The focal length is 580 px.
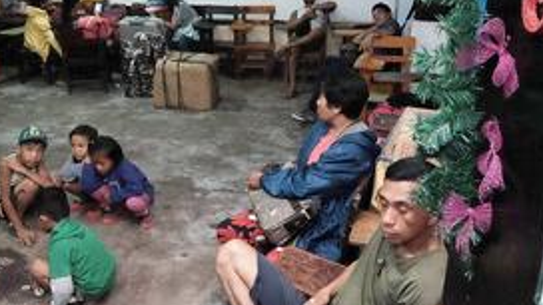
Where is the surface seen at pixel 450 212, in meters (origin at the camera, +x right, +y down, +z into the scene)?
(0.45, 0.15, 1.45)

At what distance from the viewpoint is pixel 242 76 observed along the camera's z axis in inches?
347

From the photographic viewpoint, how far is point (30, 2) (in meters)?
8.80

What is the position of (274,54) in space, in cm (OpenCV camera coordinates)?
(3, -142, 861)

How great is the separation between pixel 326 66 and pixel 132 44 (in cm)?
258

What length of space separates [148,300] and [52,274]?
600 mm

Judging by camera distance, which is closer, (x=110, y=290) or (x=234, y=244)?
(x=234, y=244)

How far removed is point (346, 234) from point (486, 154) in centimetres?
207

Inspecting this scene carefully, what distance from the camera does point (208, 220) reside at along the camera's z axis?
454 cm

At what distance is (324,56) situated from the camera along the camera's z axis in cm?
824

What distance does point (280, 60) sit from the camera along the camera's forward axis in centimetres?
883

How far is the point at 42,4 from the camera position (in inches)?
344

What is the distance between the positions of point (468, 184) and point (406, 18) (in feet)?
20.0

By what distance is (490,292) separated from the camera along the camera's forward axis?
133 centimetres

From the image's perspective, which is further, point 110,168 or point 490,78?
point 110,168

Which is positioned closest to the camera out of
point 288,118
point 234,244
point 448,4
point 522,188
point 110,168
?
point 522,188

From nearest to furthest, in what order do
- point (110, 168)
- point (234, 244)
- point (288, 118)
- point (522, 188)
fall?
point (522, 188)
point (234, 244)
point (110, 168)
point (288, 118)

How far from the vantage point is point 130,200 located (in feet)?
14.4

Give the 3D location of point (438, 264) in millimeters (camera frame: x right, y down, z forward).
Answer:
(587, 398, 2036)

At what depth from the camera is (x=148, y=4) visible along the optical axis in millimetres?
8868

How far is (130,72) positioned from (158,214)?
12.1ft

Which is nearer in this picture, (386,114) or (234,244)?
(234,244)

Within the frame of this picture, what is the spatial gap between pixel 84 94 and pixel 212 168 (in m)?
3.24
